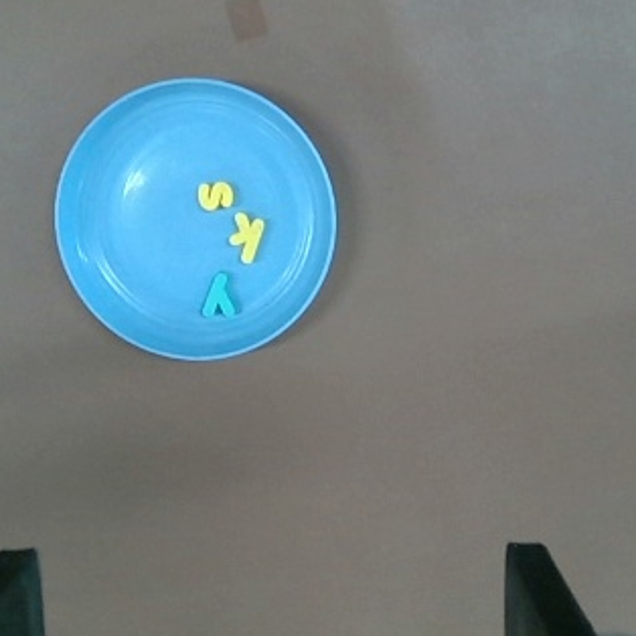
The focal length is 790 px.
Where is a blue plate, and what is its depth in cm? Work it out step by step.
Location: (154, 266)
Opposite edges: (196, 80), (196, 359)
Span in the image = 359 - 80 = 279 px
True span ≈ 19.8 cm
Depth = focal length × true span / span in the image = 790 × 19.8 / 279 = 56.1 cm
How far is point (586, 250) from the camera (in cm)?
57.1
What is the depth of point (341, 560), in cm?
60.9
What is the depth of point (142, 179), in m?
0.565
